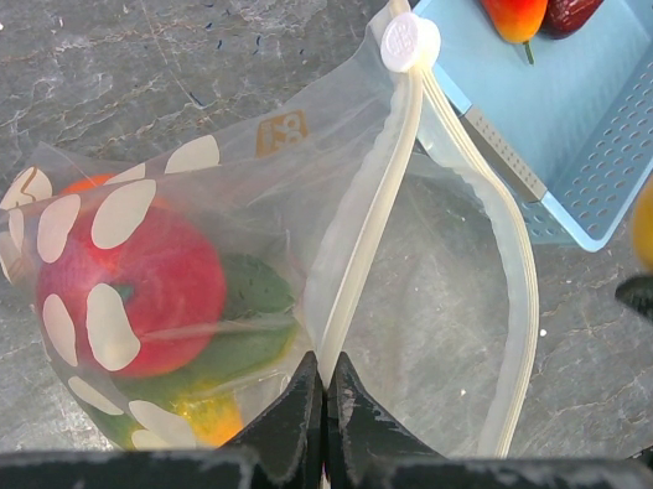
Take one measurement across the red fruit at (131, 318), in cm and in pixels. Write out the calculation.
Real span ≈ 6.0 cm
Edge pixels: (131, 234), (131, 376)
Span in the image = 376 − 234 = 142 px
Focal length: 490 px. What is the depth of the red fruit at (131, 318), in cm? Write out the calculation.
Depth = focal length × real span / span in the image = 490 × 6.0 / 142 = 20.7 cm
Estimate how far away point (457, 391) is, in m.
0.40
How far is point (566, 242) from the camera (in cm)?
35.2
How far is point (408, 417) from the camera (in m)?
0.38
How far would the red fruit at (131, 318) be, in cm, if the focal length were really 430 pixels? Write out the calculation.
Depth = focal length × real span / span in the image = 430 × 6.0 / 142 = 18.2 cm
